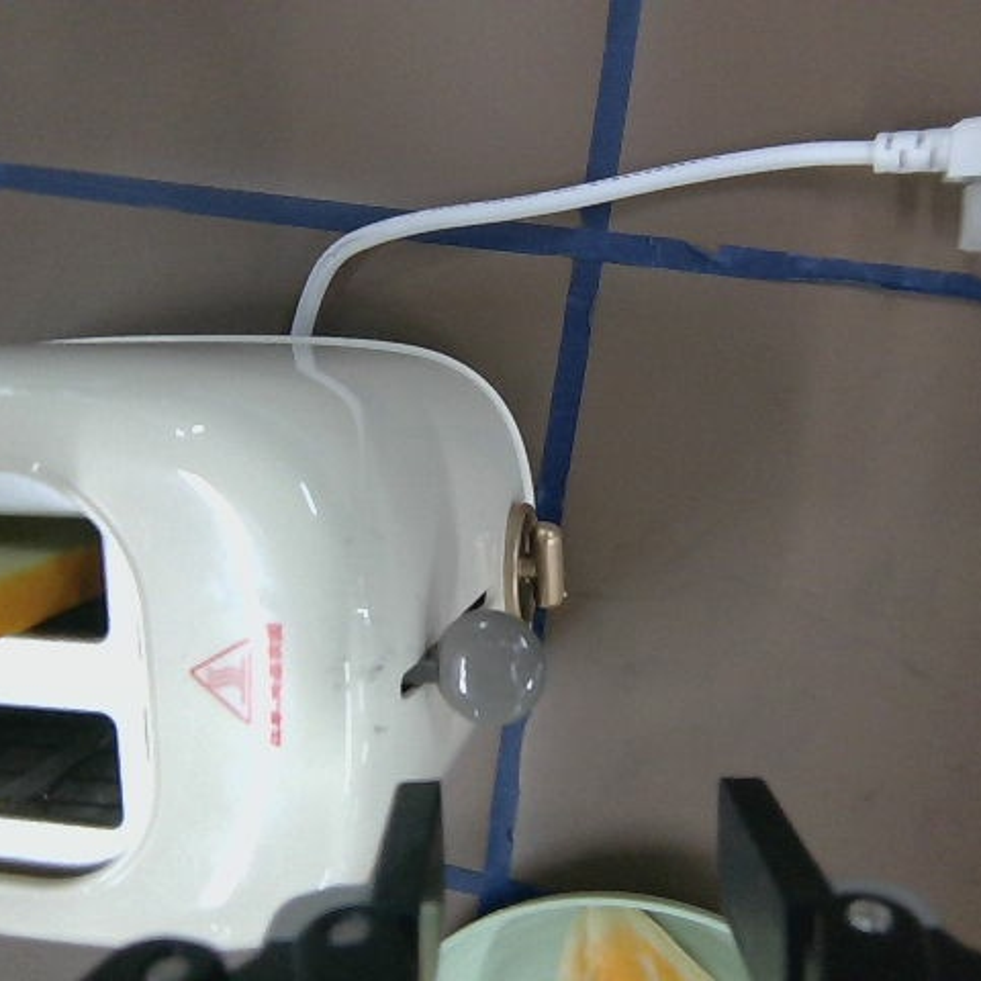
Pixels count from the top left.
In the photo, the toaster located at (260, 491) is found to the left of the gripper.
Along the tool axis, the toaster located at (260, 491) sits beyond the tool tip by 2.3 cm.
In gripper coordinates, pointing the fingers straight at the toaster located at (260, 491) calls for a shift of 5.9 cm to the left and 5.7 cm up.
